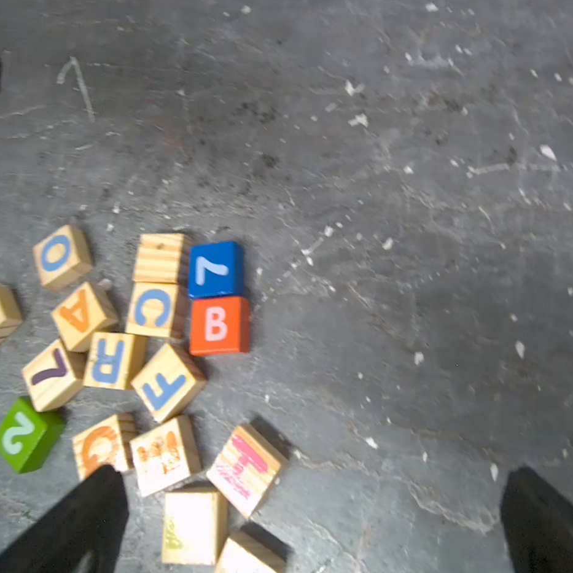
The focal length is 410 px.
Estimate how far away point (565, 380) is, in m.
0.202
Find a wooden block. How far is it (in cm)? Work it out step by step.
Position in the image: (245, 467)
Opposite edges: (220, 453), (270, 485)
Size in pixels = √((270 − 220)² + (485 − 453)²) = 59 px
Physical size ≈ 3.1 cm
Distance from the camera = focal length × physical size ÷ size in pixels = 410 × 3.1 ÷ 59 = 21.5 cm
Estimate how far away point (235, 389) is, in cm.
23.8
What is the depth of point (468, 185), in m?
0.239
